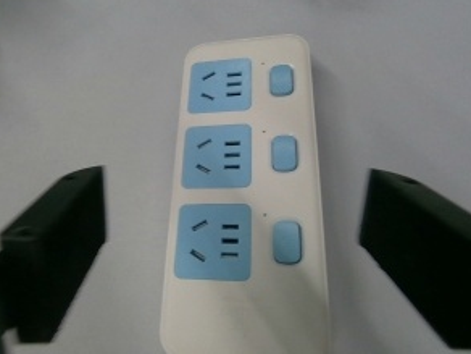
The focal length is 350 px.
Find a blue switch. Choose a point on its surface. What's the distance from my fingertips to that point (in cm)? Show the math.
Where the fingertips would meet: at (225, 180), depth ≈ 11.2 cm
Blue switch: at (287, 238), depth ≈ 15.1 cm
Forward = object depth - fingertip depth = 15.1 - 11.2 = 3.9 cm
Right of the fingertips ≈ 3.0 cm
Down from the fingertips ≈ 2.7 cm
Distance = √(forward² + right² + down²) = √(3.9² + 3.0² + 2.7²) = 5.6 cm
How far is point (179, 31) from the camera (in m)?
0.26
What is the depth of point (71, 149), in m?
0.24
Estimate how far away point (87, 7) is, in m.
0.29
